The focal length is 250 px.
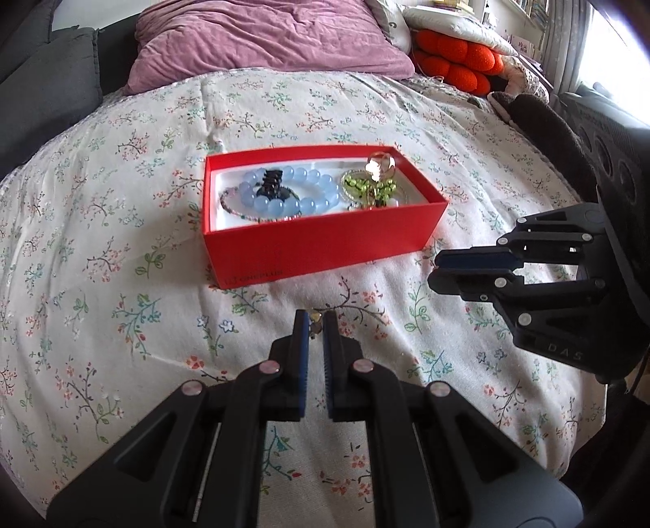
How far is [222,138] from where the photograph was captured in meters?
0.278

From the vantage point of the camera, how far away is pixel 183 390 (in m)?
0.063

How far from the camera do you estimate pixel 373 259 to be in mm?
197

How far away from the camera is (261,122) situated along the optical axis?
299mm

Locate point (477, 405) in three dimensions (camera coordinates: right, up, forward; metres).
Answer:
(0.118, -0.109, 0.127)

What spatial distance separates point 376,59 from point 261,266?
71.7 centimetres

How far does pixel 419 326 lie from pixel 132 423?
0.210 metres

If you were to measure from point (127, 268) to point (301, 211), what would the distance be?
0.148 metres

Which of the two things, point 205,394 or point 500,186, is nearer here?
point 205,394

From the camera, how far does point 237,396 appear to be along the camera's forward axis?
64 millimetres

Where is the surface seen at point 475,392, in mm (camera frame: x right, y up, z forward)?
(119, -101, 135)

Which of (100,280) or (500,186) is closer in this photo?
(100,280)

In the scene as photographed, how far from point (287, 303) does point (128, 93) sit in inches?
25.31

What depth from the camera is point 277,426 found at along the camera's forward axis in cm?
11.8

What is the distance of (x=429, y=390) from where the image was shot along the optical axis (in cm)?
6.4

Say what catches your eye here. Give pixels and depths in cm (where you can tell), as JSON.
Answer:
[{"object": "mauve pillow", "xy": [260, 44], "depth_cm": 43.3}, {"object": "small gold earring", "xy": [313, 318]}, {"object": "blue bead bracelet", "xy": [284, 193]}, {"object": "red box", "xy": [325, 241], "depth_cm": 16.2}]

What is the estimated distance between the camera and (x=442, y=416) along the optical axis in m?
0.052

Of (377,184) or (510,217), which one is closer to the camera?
(377,184)
